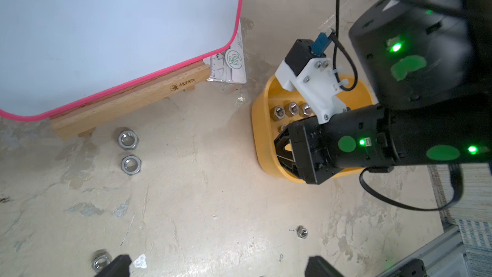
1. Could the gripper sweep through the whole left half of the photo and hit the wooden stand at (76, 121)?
Yes.
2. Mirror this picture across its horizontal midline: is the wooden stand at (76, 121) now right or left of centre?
Left.
